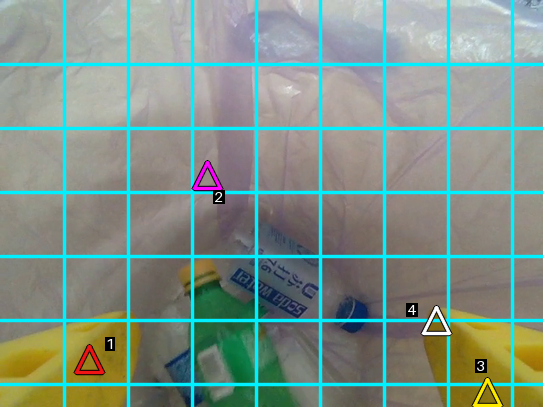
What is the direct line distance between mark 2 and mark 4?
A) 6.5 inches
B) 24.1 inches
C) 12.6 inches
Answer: A
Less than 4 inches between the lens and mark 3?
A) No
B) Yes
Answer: B
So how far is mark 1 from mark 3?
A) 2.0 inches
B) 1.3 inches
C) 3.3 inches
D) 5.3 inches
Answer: C
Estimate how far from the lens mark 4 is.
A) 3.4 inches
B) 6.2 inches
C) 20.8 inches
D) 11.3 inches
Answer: A
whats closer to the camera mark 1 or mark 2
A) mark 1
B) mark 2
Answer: A
